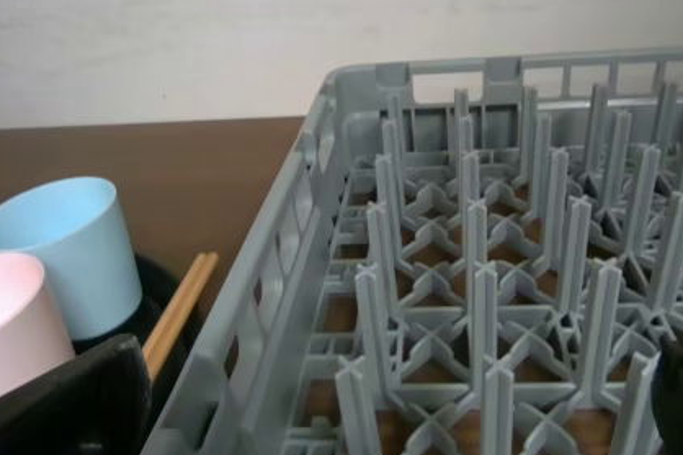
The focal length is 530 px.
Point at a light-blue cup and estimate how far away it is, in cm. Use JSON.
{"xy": [80, 251], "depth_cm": 30.6}
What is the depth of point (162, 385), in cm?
29.2
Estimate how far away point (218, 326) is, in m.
0.207
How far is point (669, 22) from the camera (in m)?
0.571
